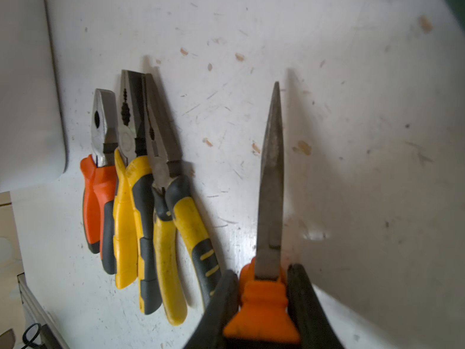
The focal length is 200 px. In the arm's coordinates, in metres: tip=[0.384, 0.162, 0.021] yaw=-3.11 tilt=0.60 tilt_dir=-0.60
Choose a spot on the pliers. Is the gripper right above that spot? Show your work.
Pliers: pixel (96, 166)
Where the gripper would land: (272, 266)
Gap right in the image ≈ -0.159 m
Gap up in the image ≈ 0.041 m
Image right, in the arm's axes = (cos(yaw), sin(yaw)) = (cos(-3.11), sin(-3.11)) = (-1.000, -0.032)
Image up, in the arm's axes = (-sin(yaw), cos(yaw)) = (0.032, -1.000)
Move = gap right × image right + gap up × image up = -0.159 × (-1.000, -0.032) + 0.041 × (0.032, -1.000) = (0.160, -0.036) m
Goal = tip + move = (0.384, 0.162) + (0.160, -0.036) = (0.544, 0.126) m
Distance to move = √(0.160² + (-0.036)²) = 0.164 m
Lined up (within 0.02 m)? 0.164 ≥ 0.02, so no
